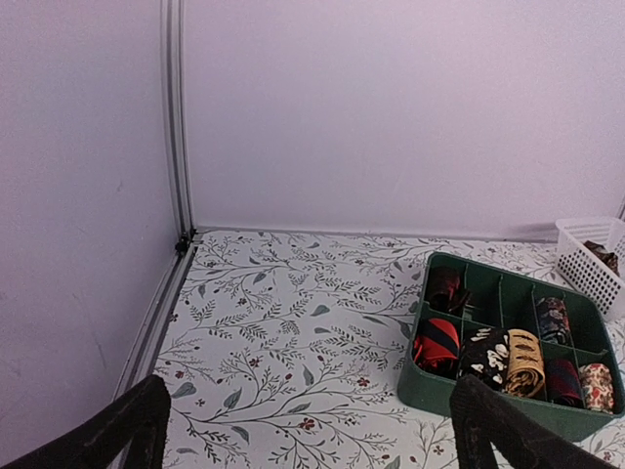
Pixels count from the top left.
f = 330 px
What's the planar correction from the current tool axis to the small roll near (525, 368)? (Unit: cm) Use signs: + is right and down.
(24.6, 18.6)
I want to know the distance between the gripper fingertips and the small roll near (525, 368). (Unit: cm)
34.0
